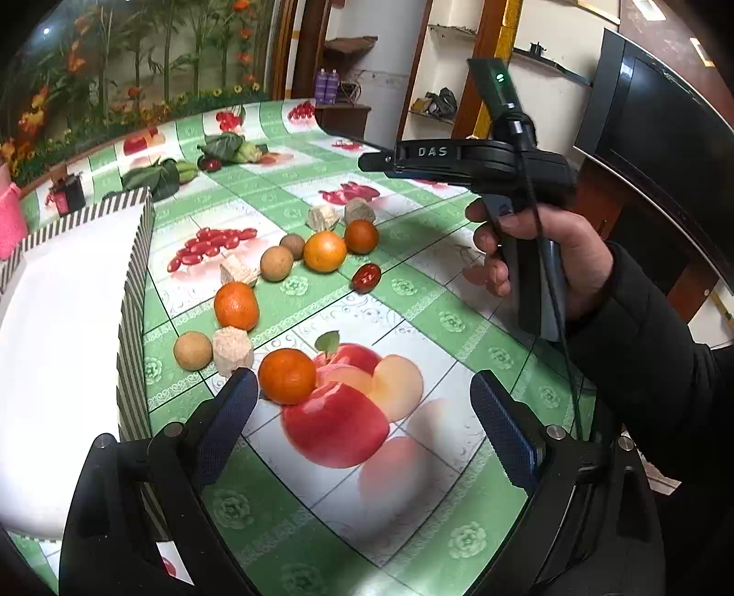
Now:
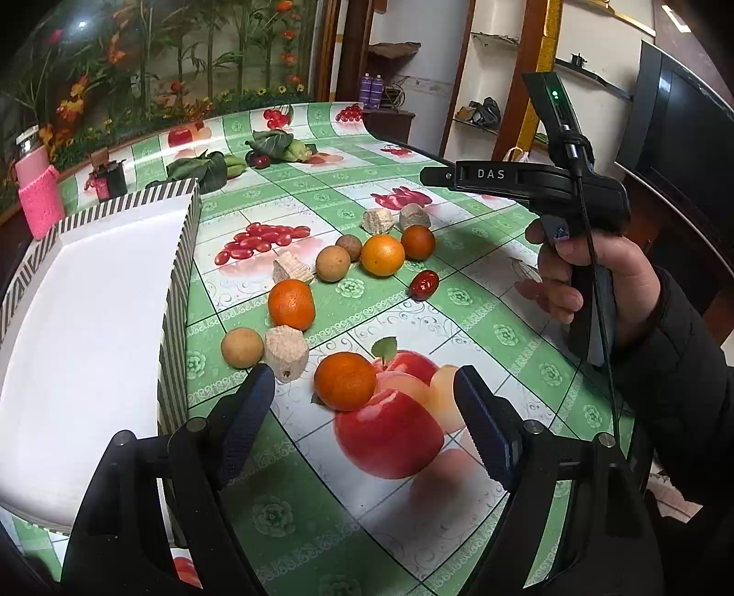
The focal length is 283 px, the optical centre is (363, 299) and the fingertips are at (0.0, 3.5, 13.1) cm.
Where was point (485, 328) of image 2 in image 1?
[430, 317]
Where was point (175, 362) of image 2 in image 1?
[132, 370]
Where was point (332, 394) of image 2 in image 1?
[273, 389]
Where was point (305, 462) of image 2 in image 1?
[256, 456]
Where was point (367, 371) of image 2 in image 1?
[305, 365]
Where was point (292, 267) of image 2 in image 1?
[236, 270]
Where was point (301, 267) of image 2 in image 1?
[245, 269]
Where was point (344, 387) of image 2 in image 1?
[283, 382]
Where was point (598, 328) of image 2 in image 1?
[550, 303]
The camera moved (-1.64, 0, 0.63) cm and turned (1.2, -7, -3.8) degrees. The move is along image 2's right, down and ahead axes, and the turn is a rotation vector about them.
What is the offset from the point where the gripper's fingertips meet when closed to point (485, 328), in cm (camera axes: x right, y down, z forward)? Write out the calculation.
Same point in image 1: (430, 317)
Lens distortion: too large to triangulate
Depth: about 20.1 cm
Right of the camera: about 9.3 cm
Down from the camera: about 2.2 cm
From the fingertips = (right, down, depth) - fingertips = (9.3, 2.2, 20.1) - (0.0, 3.5, 13.1) = (9.3, -1.3, 7.0) cm
Between the fingers? no
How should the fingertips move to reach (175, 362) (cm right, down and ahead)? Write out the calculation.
Same point in image 1: (132, 370)
Lens distortion: too large to triangulate
Depth: about 12.2 cm
Right of the camera: about -9.9 cm
Down from the camera: about 3.3 cm
From the fingertips = (right, down, depth) - fingertips = (-9.9, 3.3, 12.2) - (0.0, 3.5, 13.1) = (-9.9, -0.2, -0.9) cm
Between the fingers? no
